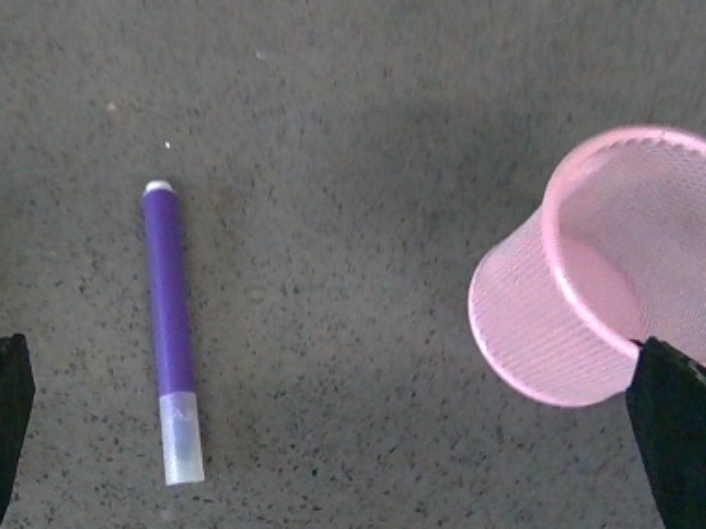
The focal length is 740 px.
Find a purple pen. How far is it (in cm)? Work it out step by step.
Pixel: (164, 231)
Edges: (157, 180), (185, 482)
Span in pixels = √((185 − 157)² + (482 − 180)²) = 303 px
True span ≈ 13.1 cm
Distance from the camera = focal length × true span / span in pixels = 740 × 13.1 / 303 = 32.0 cm
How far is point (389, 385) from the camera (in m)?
0.320
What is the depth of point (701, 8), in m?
0.420
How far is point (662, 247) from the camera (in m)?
0.302
